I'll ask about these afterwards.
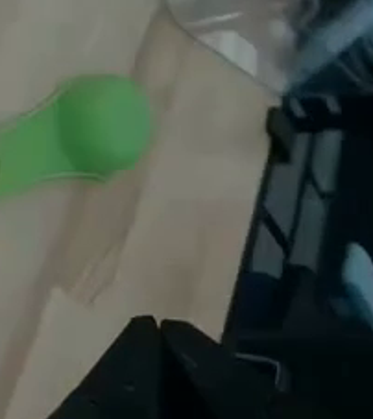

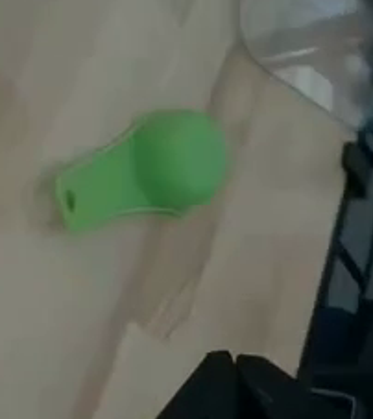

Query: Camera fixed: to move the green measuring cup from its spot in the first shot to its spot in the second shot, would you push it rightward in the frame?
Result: Yes.
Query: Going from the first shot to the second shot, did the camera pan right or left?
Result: Left.
